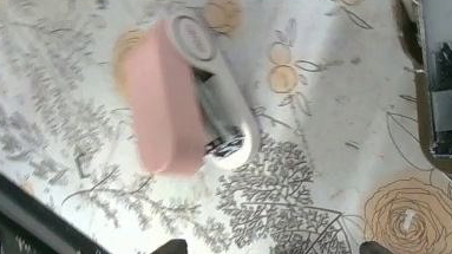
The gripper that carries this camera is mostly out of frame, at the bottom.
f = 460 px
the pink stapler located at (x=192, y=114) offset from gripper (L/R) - 3.0 centimeters to the left.
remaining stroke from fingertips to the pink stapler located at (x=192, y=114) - 5.0 centimeters.
